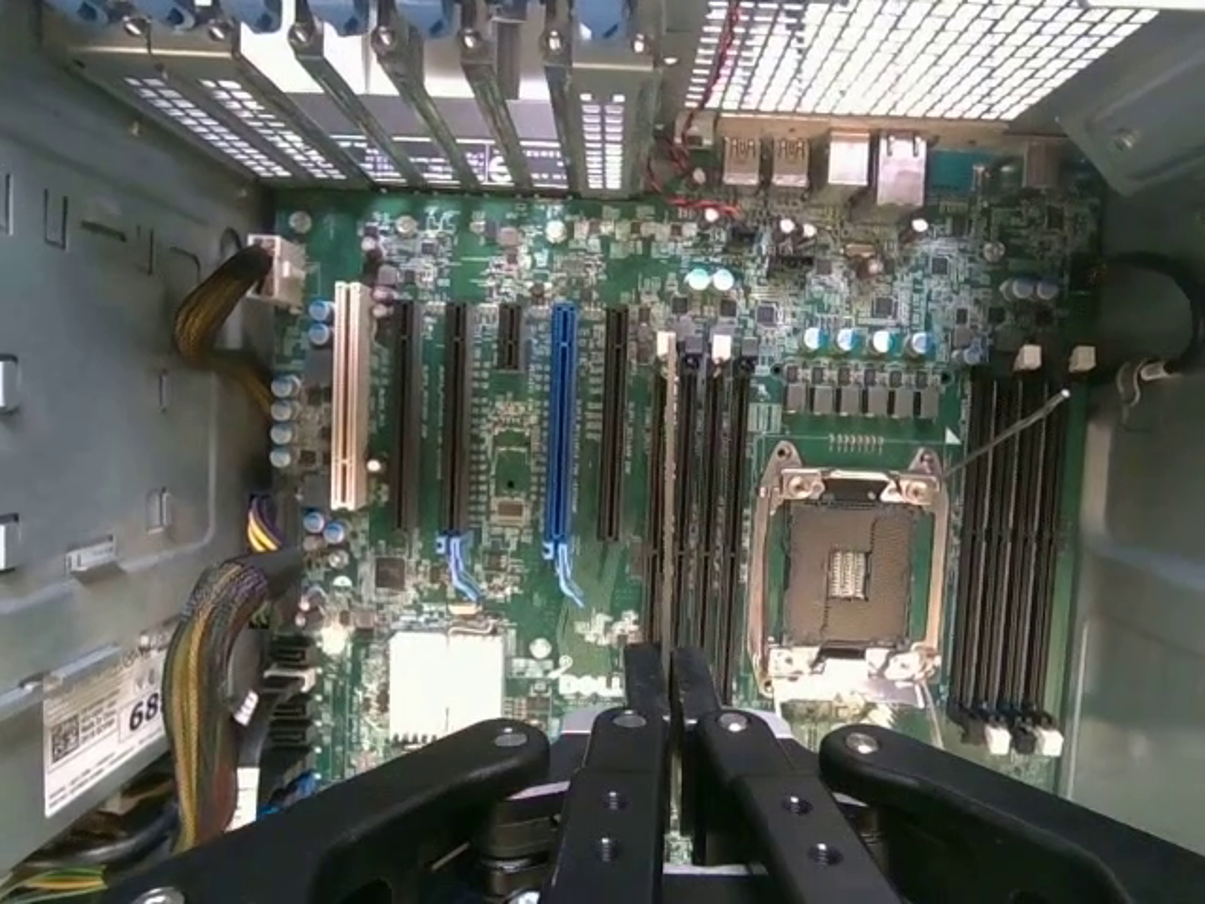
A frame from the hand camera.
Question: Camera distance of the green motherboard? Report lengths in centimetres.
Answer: 29 cm.

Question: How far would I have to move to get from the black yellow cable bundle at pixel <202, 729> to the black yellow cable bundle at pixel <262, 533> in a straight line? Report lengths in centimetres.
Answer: 7 cm.

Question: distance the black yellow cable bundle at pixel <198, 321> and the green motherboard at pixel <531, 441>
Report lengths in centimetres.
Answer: 12 cm.

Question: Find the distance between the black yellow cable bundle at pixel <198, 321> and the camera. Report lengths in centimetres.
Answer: 22 cm.

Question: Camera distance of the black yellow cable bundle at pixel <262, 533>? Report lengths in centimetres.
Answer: 26 cm.

